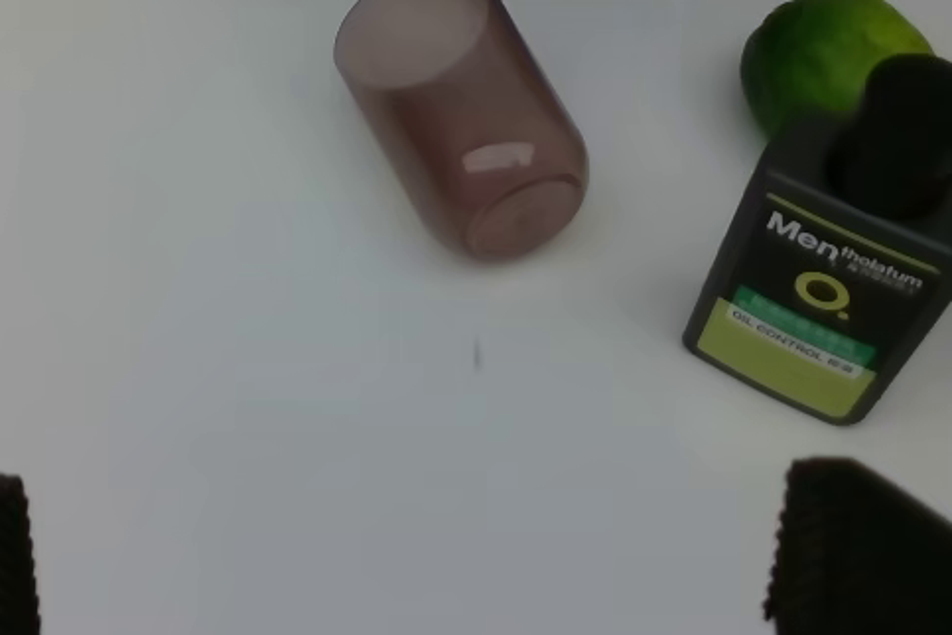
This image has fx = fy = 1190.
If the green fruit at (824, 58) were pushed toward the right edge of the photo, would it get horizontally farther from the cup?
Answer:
yes
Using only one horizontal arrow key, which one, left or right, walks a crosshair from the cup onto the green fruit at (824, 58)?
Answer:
right
